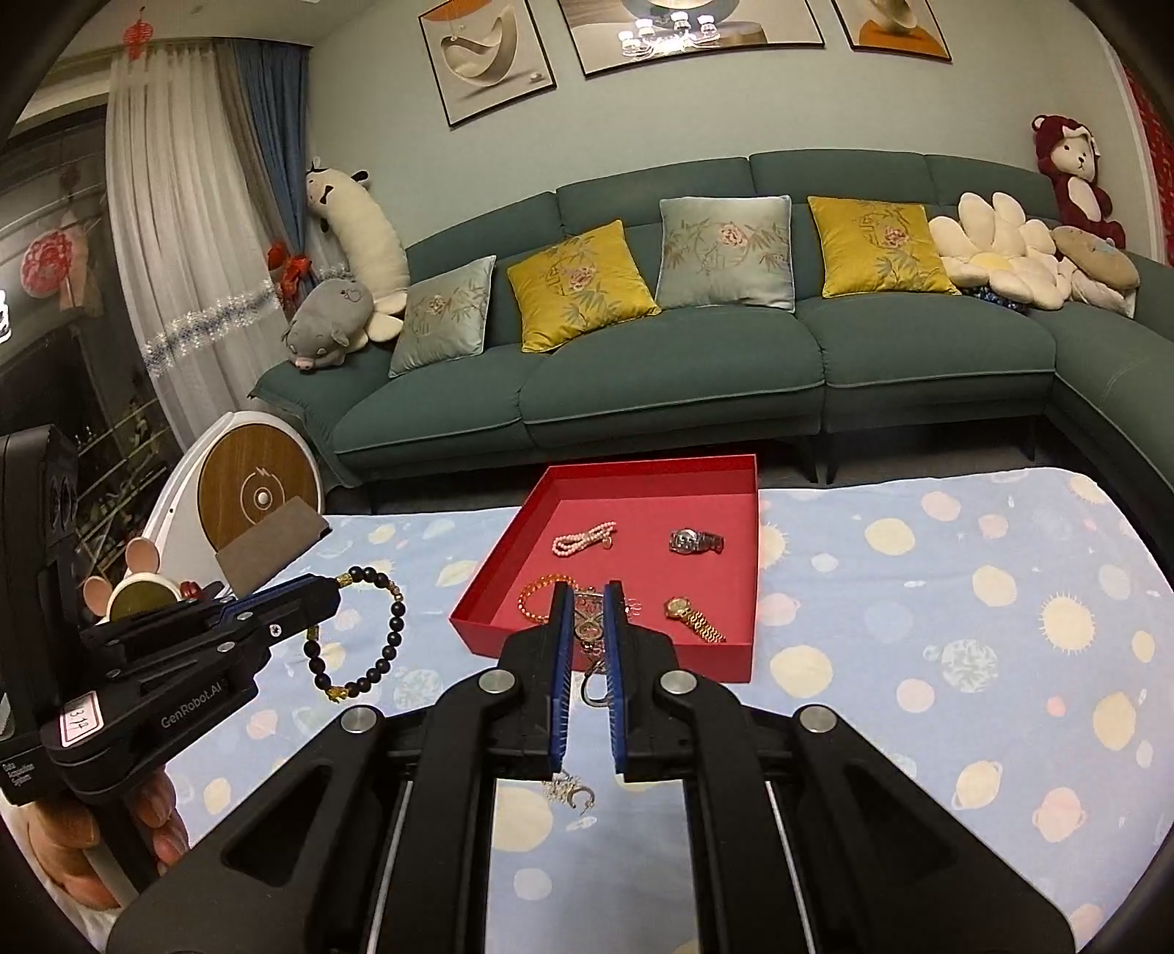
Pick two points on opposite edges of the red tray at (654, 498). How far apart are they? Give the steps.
True size ~ 24.8 cm
Opposite edges: (493, 549), (757, 569)
Size in pixels = sqrt((757 - 493)**2 + (569 - 549)**2) = 265 px
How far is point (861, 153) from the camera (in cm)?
104.4
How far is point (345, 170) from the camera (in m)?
1.58
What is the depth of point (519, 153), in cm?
143.2
